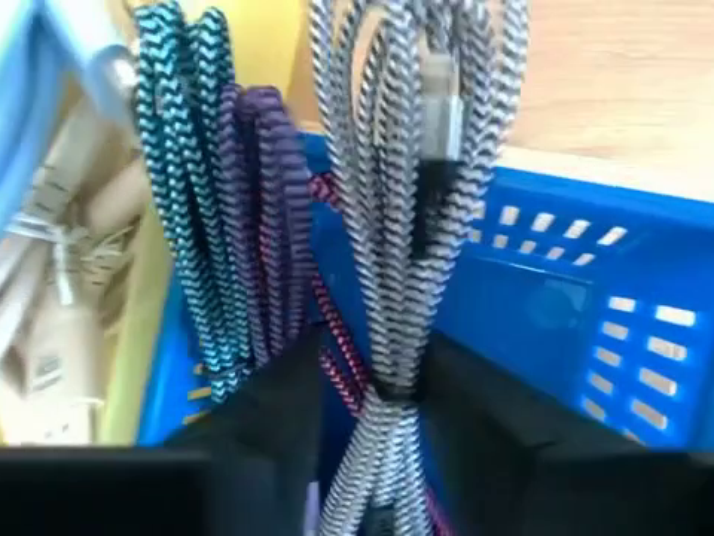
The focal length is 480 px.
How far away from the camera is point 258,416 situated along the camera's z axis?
65 millimetres

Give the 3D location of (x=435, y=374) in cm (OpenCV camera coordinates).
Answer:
(1.4, 2.0, 9.1)

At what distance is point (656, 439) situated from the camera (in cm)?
10.3

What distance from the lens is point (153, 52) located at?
8.3 centimetres

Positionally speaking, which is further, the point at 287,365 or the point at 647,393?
the point at 647,393

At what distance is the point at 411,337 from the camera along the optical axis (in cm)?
8.9

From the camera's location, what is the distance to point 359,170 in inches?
3.29

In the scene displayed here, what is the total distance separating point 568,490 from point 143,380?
0.093 meters

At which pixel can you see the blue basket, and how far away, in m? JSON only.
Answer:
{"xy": [628, 298], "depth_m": 0.127}

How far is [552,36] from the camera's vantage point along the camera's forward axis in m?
0.147

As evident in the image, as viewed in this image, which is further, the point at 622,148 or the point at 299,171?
the point at 622,148

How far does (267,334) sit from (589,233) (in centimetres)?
7.4

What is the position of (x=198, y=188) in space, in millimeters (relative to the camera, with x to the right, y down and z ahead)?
(-31, -15, 91)

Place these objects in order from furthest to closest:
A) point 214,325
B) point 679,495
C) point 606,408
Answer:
point 606,408
point 214,325
point 679,495

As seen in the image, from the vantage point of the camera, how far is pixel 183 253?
0.314 feet

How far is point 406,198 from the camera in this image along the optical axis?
0.266 ft

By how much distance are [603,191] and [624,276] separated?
0.042m

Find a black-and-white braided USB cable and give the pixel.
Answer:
(417, 209)

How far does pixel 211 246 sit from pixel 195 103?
0.028 metres
